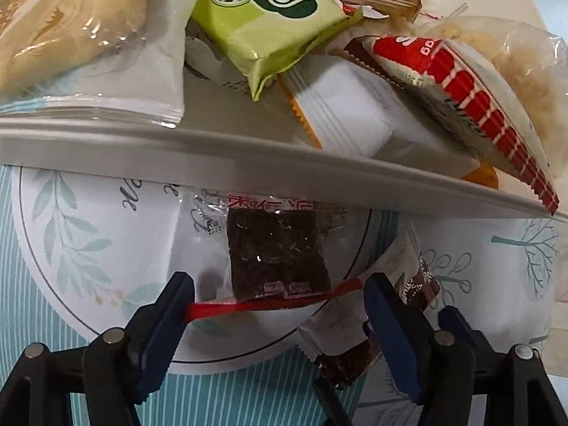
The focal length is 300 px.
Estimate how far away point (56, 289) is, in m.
0.110
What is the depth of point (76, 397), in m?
0.102
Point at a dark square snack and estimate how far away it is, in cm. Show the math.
Location: (276, 254)
Opposite edges: (229, 254), (321, 249)
Apparent size = sqrt((321 - 229)**2 + (254 - 249)**2) = 92 px
Physical size ~ 3.7 cm
Depth = focal length * physical size / apparent size = 300 * 3.7 / 92 = 12.1 cm
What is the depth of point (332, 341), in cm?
12.1
